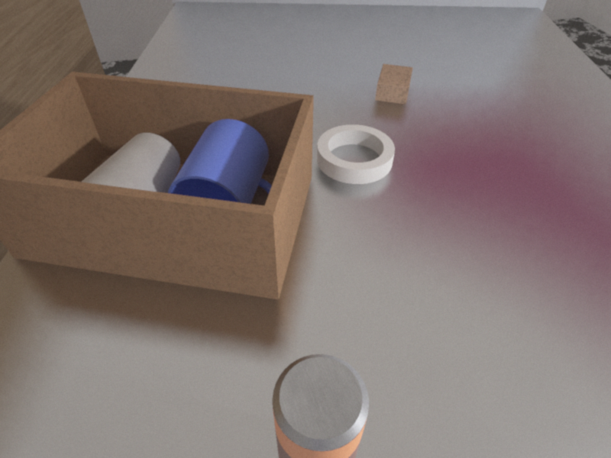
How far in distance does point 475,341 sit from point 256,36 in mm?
758

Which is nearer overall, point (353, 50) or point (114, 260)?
point (114, 260)

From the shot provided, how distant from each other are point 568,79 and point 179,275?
76.4cm

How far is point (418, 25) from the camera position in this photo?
94.3cm

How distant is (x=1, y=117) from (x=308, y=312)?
2.465 ft

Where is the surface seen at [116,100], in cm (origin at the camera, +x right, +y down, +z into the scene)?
(-23.4, -16.0, 52.8)

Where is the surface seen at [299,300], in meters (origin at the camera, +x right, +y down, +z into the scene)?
(-0.006, 0.073, 0.435)

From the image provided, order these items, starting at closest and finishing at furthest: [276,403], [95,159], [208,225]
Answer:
[276,403], [208,225], [95,159]

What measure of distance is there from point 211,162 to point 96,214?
0.12m

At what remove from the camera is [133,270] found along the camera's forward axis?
1.461 ft

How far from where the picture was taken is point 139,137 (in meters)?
0.49

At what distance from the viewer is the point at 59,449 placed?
13.20 inches

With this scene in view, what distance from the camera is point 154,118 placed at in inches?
21.17

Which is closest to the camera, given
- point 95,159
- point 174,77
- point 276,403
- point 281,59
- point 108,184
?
point 276,403

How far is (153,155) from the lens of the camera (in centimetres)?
47.6

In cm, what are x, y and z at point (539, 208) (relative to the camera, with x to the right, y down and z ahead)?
(29.2, -2.5, 53.2)

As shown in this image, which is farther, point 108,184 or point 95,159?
point 95,159

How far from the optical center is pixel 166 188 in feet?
1.58

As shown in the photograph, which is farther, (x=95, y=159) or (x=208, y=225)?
(x=95, y=159)

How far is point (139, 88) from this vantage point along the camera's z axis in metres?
0.51

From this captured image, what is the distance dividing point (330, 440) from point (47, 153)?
454mm

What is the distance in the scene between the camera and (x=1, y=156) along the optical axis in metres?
0.43

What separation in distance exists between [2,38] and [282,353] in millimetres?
834
